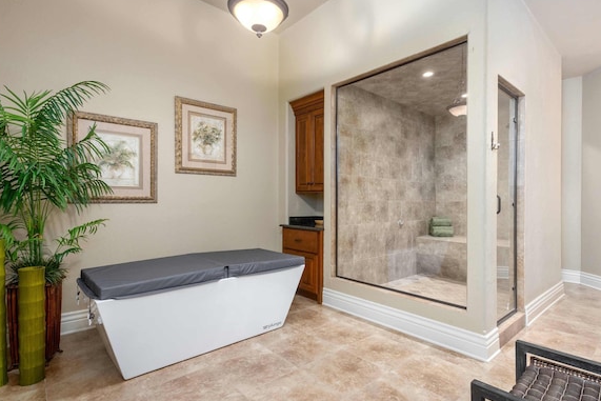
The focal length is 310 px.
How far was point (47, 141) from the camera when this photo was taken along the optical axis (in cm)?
228

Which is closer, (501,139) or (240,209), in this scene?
(501,139)

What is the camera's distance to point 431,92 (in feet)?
11.5

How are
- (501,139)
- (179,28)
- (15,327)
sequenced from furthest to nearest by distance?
(179,28), (501,139), (15,327)

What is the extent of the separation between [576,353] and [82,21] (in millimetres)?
4977

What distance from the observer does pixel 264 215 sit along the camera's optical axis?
407cm

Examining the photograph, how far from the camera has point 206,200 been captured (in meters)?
3.57

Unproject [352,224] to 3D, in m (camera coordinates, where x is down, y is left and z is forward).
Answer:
(0.29, -0.63, 3.74)

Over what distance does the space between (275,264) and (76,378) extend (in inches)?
59.4

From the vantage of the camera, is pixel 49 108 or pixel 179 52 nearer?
pixel 49 108

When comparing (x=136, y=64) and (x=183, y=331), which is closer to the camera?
(x=183, y=331)

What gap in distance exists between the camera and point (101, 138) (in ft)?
9.52

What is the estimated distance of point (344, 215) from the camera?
363cm

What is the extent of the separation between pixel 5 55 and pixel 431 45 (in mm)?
3416

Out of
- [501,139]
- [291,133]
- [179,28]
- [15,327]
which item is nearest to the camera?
[15,327]

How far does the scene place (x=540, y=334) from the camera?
8.90 ft

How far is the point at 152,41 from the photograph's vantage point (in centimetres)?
320

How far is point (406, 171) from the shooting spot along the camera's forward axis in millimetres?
4271

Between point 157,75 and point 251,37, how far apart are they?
1.33 meters

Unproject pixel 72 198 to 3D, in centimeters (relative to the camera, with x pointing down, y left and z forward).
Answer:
(-1, 178, 247)

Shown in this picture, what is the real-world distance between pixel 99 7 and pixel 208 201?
2059mm

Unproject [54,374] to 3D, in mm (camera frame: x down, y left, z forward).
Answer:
(1169, 1653, 2113)

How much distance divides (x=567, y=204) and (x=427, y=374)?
415 cm
